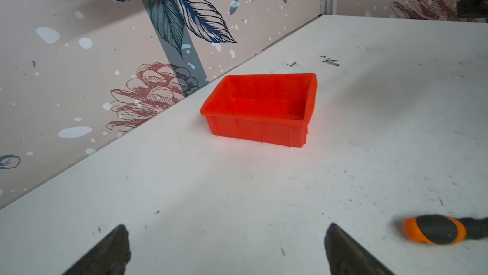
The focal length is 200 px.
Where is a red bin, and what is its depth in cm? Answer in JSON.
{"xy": [260, 107], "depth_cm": 43.4}
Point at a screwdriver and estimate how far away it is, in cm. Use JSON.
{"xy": [431, 229], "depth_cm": 19.1}
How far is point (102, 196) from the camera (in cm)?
36.6
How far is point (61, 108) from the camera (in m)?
0.45
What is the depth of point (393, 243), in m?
0.21
